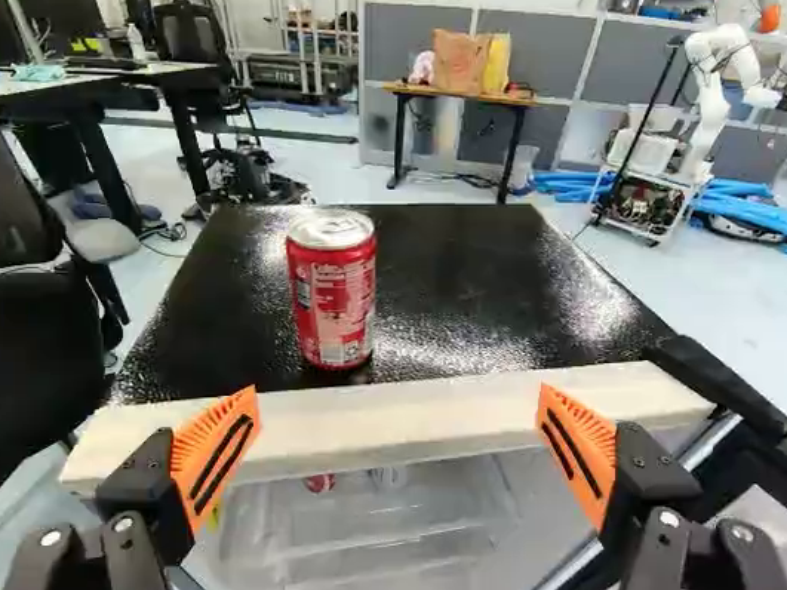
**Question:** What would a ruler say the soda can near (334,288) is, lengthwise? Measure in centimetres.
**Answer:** 11.3

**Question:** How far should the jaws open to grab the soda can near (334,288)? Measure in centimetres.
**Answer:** 5.6

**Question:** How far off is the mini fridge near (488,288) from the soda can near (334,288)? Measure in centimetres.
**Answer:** 20.0

